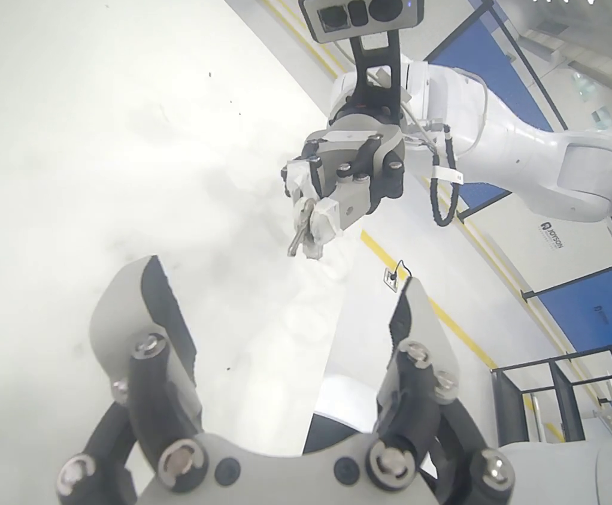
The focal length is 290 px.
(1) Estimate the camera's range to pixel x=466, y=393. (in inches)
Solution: 67.9 in.
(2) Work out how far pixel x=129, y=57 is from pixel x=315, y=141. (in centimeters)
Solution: 25.7 cm.
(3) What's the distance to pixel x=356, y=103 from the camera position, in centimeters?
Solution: 25.1 cm.
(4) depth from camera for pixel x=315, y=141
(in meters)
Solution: 0.216 m.
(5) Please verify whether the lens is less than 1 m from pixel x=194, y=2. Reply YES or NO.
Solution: YES.
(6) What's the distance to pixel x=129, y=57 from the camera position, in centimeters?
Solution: 30.9 cm.
